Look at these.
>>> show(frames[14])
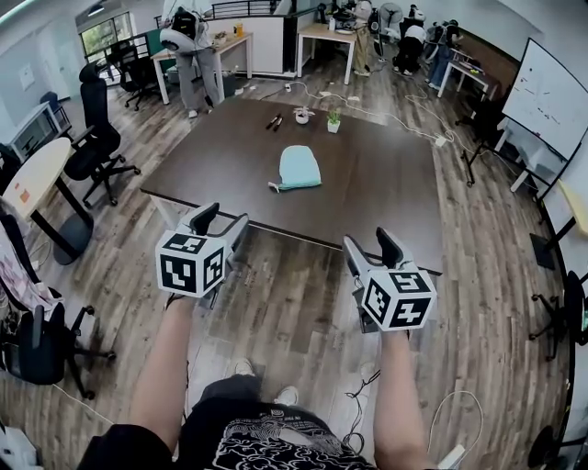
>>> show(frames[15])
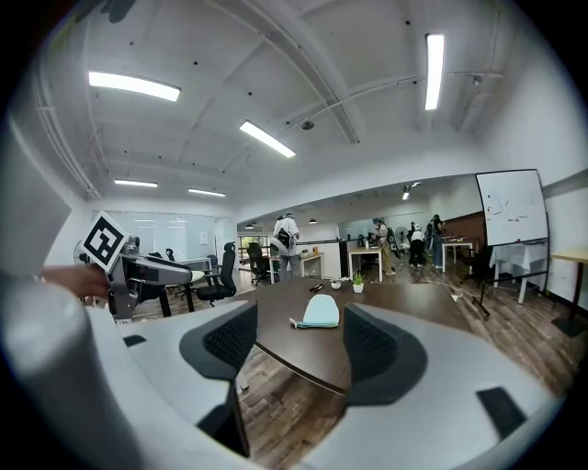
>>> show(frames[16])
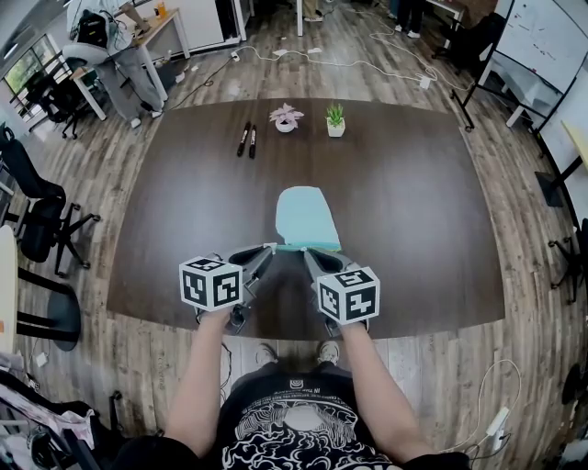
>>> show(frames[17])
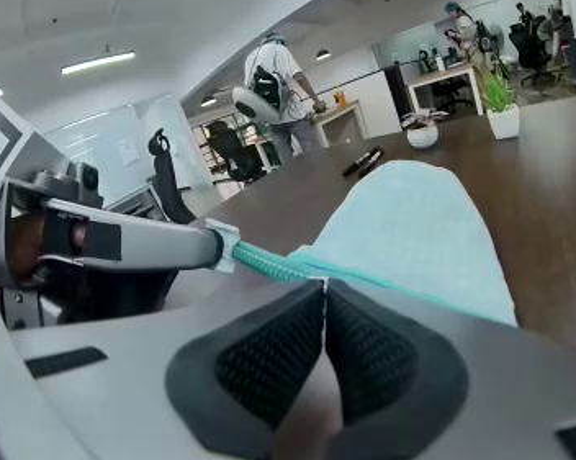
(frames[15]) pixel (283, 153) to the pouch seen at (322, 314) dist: 8.9 feet
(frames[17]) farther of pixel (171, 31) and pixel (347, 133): pixel (171, 31)
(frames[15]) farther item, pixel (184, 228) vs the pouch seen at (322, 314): pixel (184, 228)
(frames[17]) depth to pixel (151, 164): 15.5 feet
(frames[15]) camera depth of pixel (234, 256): 6.4 feet
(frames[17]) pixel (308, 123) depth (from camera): 6.4 feet
